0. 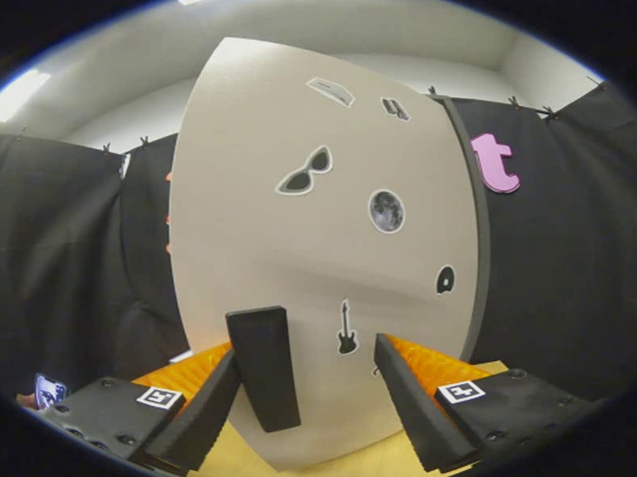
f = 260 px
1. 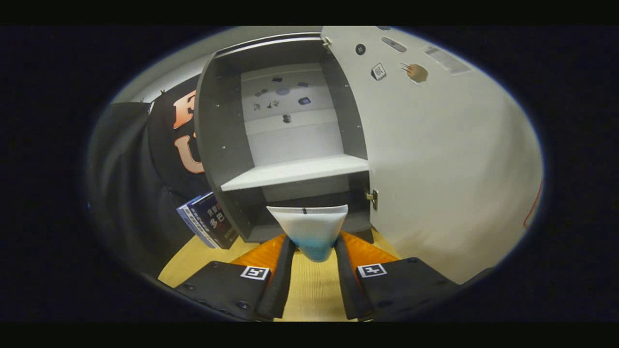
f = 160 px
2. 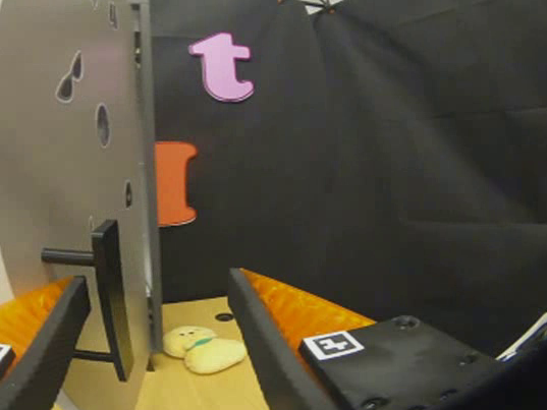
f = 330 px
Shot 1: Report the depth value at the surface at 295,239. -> approximately 0.119 metres
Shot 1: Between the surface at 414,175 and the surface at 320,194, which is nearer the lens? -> the surface at 414,175
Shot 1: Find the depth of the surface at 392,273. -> approximately 0.063 metres
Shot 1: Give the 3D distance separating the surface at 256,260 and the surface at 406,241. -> approximately 0.304 metres
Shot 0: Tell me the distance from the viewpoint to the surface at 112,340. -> approximately 0.813 metres
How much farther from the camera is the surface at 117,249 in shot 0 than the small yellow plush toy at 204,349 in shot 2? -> 0.219 metres
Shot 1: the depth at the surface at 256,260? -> approximately 0.090 metres
